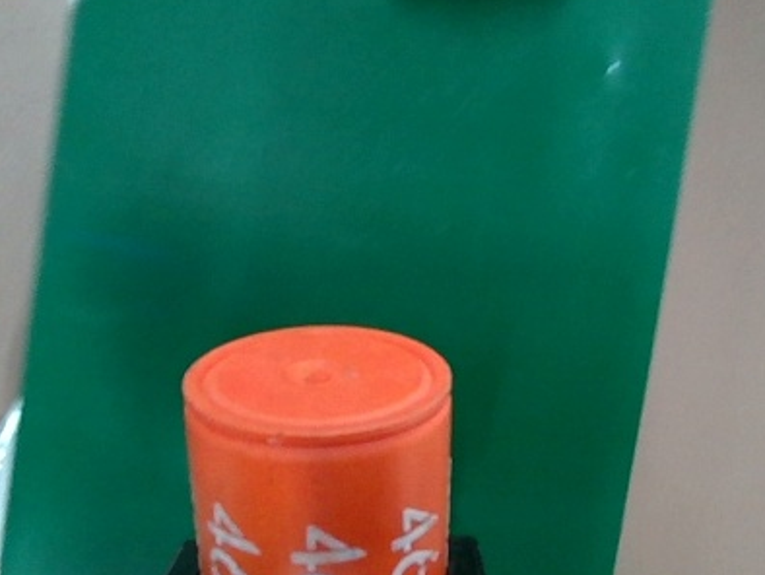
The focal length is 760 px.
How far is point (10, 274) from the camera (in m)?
0.232
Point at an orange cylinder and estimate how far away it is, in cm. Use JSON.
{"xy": [317, 478], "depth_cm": 10.8}
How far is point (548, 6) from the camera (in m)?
0.178
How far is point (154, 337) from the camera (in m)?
0.171
